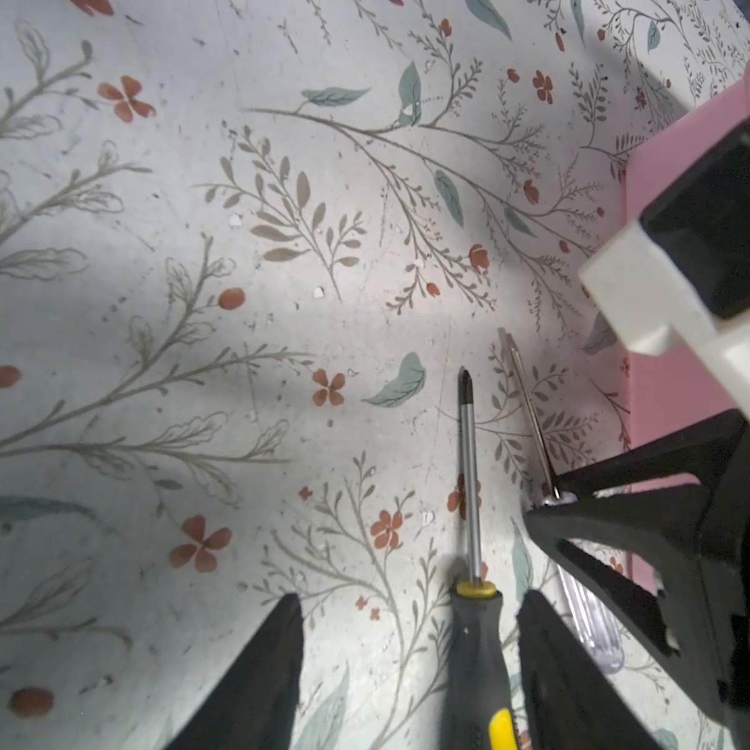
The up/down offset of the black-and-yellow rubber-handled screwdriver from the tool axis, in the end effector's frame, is 67 mm down.
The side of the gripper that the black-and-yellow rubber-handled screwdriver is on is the right.
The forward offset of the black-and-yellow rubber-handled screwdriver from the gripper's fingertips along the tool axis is 15 mm.
